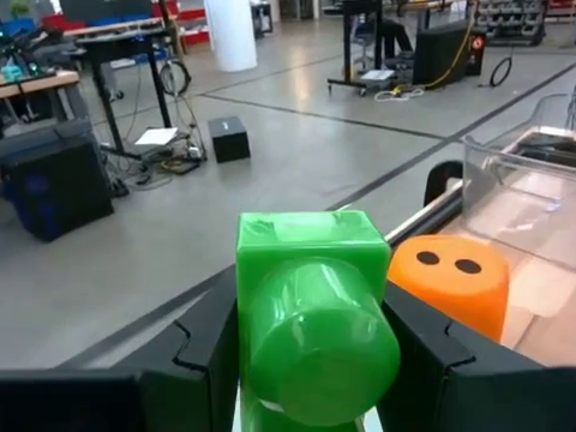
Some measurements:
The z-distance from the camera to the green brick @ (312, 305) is 0.07 meters.
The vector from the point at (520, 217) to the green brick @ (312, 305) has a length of 0.42 meters.
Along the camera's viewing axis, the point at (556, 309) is 0.35 meters out.
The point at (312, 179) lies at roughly 2.56 meters from the camera.
